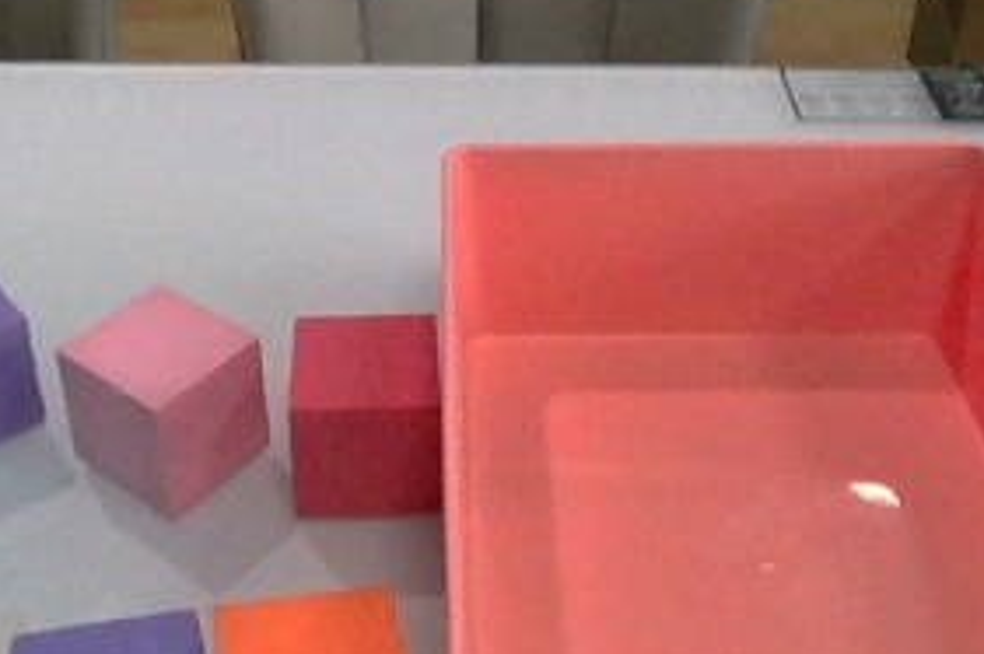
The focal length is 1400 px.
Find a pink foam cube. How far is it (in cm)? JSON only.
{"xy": [159, 382], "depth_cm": 55.7}
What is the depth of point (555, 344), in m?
0.67
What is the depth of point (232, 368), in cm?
57.2
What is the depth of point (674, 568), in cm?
54.5
